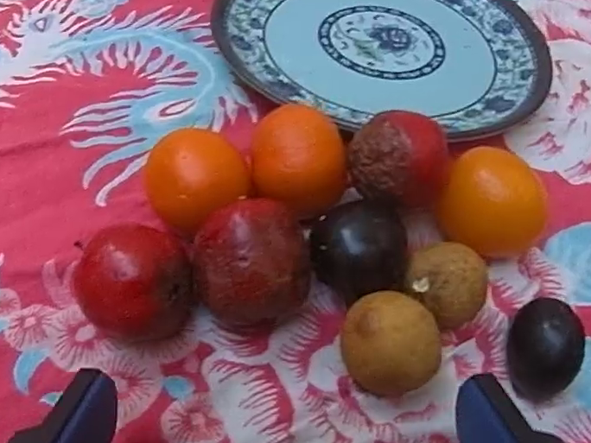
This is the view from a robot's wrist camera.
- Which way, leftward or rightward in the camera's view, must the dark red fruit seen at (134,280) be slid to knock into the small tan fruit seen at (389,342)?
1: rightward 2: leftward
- 1
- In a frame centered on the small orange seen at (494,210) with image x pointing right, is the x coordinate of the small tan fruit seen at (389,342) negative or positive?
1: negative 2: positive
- 1
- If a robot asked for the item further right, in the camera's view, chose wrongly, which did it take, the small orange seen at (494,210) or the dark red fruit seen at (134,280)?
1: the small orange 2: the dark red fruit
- 2
